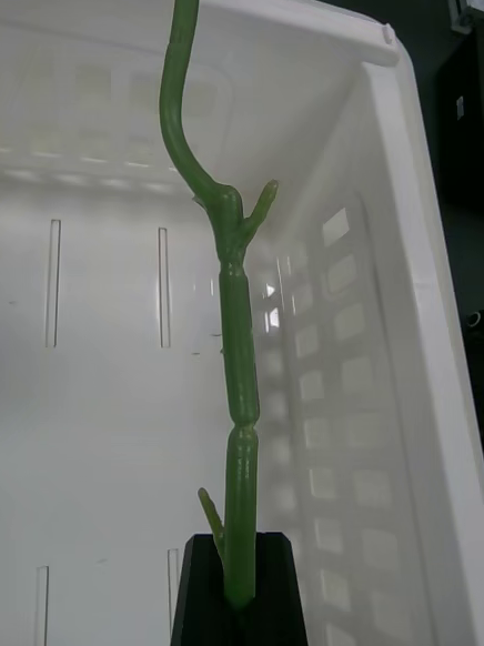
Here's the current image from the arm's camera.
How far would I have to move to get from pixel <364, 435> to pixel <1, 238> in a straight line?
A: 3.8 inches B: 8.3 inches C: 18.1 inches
B
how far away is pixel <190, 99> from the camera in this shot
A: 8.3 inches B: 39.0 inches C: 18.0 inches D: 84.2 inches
A
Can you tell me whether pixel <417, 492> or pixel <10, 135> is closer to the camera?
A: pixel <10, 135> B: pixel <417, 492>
B
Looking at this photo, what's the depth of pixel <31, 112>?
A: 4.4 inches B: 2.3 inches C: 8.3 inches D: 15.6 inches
C
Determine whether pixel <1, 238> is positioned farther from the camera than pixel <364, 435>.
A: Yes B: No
A
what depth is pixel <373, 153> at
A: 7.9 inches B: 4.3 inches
A
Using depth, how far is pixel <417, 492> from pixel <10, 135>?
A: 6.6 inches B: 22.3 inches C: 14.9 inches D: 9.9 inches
D
